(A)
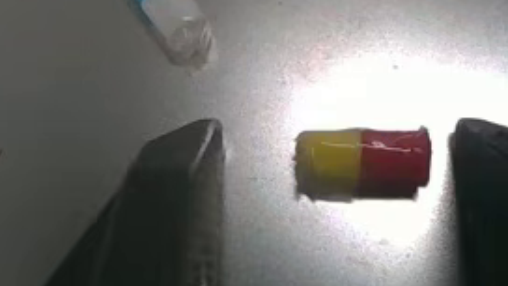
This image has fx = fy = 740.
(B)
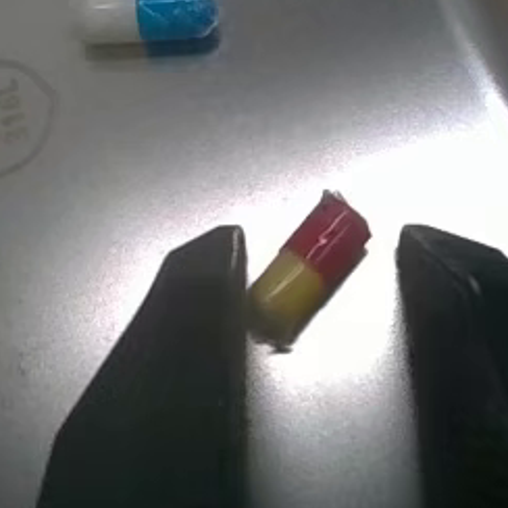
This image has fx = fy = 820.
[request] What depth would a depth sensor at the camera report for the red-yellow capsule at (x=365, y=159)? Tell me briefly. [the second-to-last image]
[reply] 98 mm from the camera.
